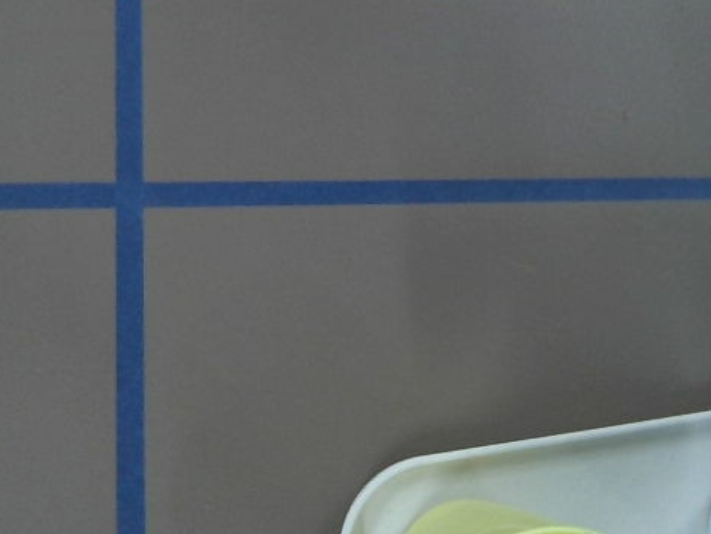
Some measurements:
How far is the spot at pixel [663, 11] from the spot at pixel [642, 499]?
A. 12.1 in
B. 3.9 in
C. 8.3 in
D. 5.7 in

C. 8.3 in

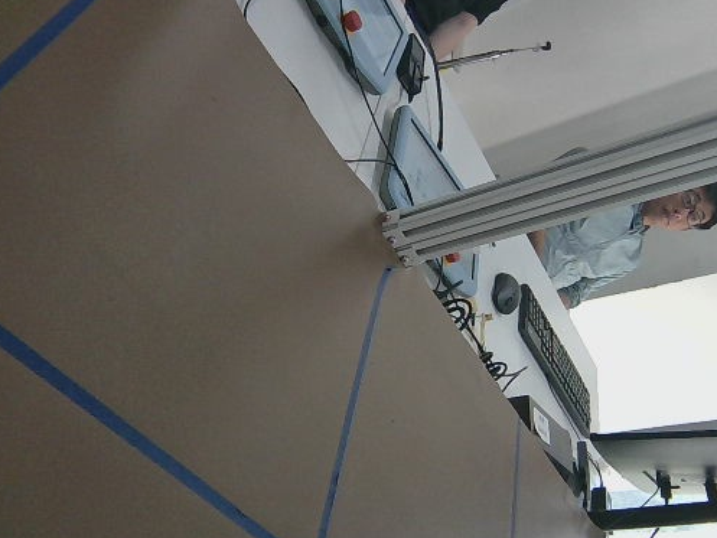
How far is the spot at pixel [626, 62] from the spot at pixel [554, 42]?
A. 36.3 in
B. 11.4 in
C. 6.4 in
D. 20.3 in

B. 11.4 in

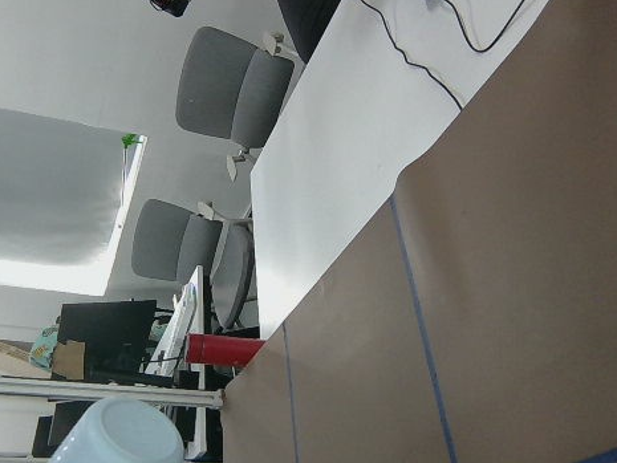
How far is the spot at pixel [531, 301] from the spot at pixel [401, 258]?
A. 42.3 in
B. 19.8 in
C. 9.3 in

C. 9.3 in

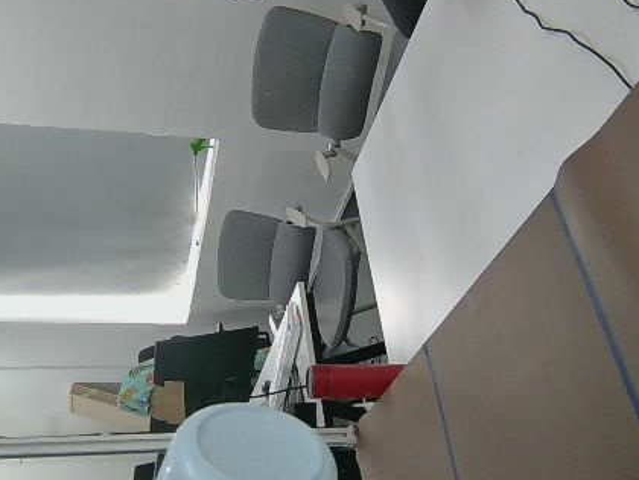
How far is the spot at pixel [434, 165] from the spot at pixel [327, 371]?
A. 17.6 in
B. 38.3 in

A. 17.6 in

